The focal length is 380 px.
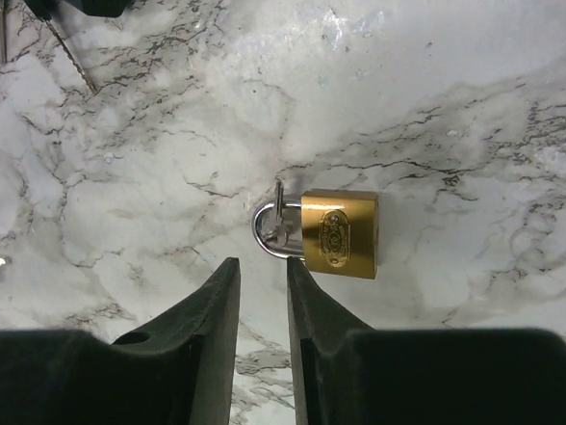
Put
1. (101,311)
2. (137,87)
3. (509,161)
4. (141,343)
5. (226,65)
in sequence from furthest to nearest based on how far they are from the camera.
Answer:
1. (101,311)
2. (137,87)
3. (226,65)
4. (509,161)
5. (141,343)

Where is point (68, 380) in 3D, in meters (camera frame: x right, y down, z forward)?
(-0.021, 0.016, 0.036)

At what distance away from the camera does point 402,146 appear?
0.476ft

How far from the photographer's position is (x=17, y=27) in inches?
7.54

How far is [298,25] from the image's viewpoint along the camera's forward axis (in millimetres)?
142

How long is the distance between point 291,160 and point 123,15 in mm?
99

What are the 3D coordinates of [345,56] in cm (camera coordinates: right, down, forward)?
(2.3, -5.8, 14.0)

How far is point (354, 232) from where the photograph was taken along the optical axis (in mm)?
153

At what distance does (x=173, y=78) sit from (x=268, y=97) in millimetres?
47

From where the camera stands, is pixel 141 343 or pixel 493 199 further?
pixel 493 199

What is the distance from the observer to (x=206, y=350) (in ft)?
0.264

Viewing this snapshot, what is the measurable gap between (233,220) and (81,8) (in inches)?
4.24

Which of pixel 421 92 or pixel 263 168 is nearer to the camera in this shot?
pixel 421 92

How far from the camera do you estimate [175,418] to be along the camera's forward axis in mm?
62

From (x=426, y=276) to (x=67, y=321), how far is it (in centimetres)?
26.4

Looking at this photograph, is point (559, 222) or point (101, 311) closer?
point (559, 222)

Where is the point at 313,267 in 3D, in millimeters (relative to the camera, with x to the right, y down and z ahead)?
(13, 24, 169)

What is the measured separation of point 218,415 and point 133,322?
0.181 meters

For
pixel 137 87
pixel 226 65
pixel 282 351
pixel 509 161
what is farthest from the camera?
pixel 282 351

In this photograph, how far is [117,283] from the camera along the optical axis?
243mm

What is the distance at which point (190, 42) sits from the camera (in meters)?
0.161

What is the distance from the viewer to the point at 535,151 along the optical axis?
0.425 ft

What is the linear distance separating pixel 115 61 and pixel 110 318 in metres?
0.174
